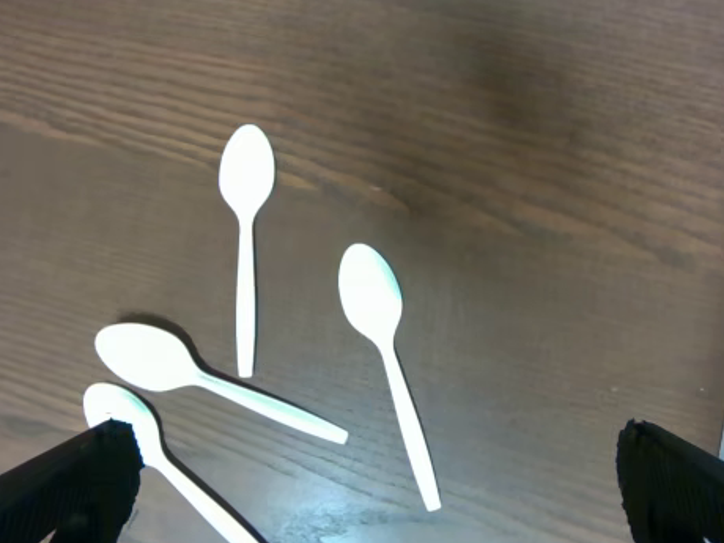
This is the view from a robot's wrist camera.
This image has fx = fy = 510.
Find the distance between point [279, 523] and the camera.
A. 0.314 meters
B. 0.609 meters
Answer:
A
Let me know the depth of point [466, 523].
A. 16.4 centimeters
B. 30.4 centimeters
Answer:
B
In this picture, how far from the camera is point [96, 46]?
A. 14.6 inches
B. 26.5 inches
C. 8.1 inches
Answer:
A
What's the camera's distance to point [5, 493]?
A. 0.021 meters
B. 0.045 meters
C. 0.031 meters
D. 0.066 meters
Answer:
D
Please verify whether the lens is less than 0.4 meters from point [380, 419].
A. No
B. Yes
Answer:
B
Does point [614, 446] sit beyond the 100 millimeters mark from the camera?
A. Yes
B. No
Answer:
A
